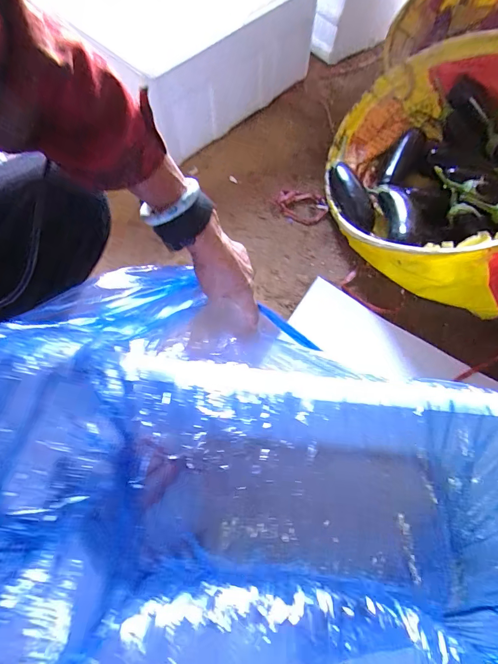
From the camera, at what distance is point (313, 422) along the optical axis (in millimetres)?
283

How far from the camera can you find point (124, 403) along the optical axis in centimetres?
26.6

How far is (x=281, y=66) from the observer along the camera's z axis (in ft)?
3.512

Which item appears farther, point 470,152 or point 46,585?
point 470,152

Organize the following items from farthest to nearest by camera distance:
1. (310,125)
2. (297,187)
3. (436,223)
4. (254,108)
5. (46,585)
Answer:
(254,108), (310,125), (297,187), (436,223), (46,585)

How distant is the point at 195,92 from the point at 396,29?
699 millimetres

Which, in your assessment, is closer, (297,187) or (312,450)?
(312,450)

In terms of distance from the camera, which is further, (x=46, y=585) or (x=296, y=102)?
(x=296, y=102)

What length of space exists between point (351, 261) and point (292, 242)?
5.31 inches

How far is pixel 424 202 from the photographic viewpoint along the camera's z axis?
2.702 feet

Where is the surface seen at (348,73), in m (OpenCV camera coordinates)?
(0.295, -0.762, 1.075)

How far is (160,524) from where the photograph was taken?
0.240 m

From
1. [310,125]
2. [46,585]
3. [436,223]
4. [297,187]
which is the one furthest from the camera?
[310,125]

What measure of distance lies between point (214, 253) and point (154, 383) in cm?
17.4

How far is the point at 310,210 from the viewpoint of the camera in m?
0.860

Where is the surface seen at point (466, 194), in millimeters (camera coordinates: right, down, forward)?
(449, -285, 753)

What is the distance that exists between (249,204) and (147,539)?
0.764 m

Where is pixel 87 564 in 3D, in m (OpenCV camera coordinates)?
(-0.100, 0.144, 0.226)

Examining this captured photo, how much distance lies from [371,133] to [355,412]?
88.2cm

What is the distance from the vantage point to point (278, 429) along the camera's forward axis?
0.889 feet

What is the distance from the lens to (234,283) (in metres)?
0.428

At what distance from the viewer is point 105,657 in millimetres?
205

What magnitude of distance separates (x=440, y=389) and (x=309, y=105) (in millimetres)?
976
